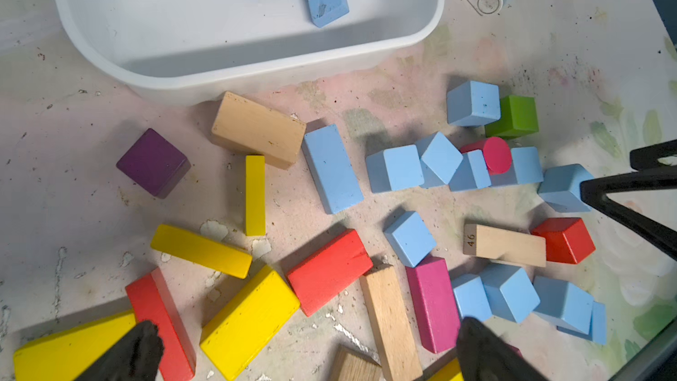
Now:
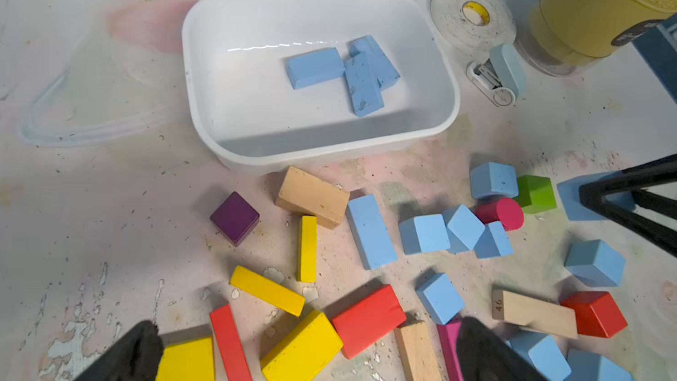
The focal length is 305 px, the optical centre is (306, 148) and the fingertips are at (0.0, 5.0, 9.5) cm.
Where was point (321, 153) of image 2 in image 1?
[269, 69]
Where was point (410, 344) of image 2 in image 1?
[376, 291]
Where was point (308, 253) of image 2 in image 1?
[256, 201]
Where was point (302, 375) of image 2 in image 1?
[252, 345]
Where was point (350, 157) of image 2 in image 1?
[306, 78]
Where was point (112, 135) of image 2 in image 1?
out of view
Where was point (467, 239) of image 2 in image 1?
[443, 172]
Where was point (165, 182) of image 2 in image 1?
[53, 120]
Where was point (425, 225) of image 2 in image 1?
[396, 158]
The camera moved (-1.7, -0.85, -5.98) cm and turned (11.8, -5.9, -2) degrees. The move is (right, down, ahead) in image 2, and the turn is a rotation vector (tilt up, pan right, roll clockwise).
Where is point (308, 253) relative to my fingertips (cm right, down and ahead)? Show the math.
In image 1: (256, 201)
Lens distortion: small
With the camera's turn undone = (256, 201) rotated by (-11.8, 5.9, 2) degrees = (283, 267)
Parallax in x = 283 - 308 = -25 px
Pixels from centre = 283 - 306 = -23 px
Depth = (focal length * move right - pixels from centre * move ahead) / parallax = (305 * (-1.7) - (-23) * (-5.98)) / (-25) = (-518.5 - 137.54) / (-25) = -656.04 / (-25) = 26.2 cm
Right of the camera ≈ 0.2 cm
Down from the camera ≈ 8.4 cm
Offset = (right, down, depth) - fingertips = (0.2, 8.4, 26.2) - (0.0, 5.0, 9.5) = (0.2, 3.4, 16.7) cm
Between the fingers? no
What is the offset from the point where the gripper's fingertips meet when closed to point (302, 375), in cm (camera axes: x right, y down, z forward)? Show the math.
In image 1: (252, 345)
Lens distortion: small
With the camera's turn undone = (252, 345) rotated by (-11.8, 5.9, 2) degrees = (268, 443)
Parallax in y = 443 - 375 = 68 px
Pixels from centre = 443 - 148 = 295 px
Depth = (focal length * move down - pixels from centre * move ahead) / parallax = (305 * (-0.85) - 295 * (-5.98)) / 68 = (-259.25 - (-1764.1)) / 68 = 1504.85 / 68 = 22.1 cm
Right of the camera ≈ -0.3 cm
Down from the camera ≈ 15.3 cm
Offset = (right, down, depth) - fingertips = (-0.3, 15.3, 22.1) - (0.0, 5.0, 9.5) = (-0.3, 10.3, 12.6) cm
Between the fingers? no
